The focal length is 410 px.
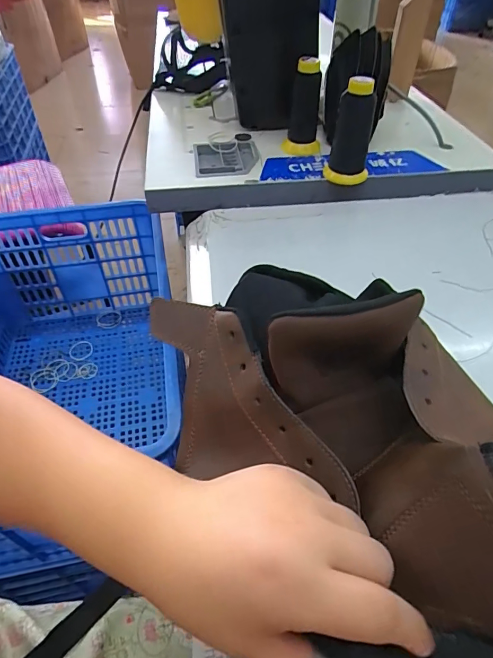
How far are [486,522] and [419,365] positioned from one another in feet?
0.326

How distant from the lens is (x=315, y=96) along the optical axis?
60.2cm

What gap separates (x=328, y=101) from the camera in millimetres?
670

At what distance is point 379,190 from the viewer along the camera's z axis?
22.75 inches

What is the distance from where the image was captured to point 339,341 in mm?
230

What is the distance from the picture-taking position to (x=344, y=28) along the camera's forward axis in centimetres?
69.9

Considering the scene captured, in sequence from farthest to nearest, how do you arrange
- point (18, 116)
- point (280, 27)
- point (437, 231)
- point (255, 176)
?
point (18, 116), point (280, 27), point (255, 176), point (437, 231)

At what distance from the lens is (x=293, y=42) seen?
663mm

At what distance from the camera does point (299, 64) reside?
1.816 ft

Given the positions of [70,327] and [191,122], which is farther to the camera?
[70,327]

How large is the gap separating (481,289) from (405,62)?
485mm

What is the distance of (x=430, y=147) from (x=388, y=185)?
15.1 centimetres

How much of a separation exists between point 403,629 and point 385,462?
3.42 inches

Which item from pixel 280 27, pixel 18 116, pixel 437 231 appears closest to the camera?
pixel 437 231

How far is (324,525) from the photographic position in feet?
0.617

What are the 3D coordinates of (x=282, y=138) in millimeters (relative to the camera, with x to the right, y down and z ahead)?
(58, -305, 657)

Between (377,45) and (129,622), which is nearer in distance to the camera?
(129,622)

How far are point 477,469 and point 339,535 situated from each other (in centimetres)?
6.8

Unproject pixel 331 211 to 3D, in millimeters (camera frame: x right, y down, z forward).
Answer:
(114, -157, 550)

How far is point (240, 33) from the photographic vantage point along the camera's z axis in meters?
0.617

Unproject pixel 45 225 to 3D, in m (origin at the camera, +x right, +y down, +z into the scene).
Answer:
(-0.404, -0.208, 0.828)

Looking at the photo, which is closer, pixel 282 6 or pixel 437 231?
pixel 437 231

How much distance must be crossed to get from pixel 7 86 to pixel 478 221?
1.584 meters
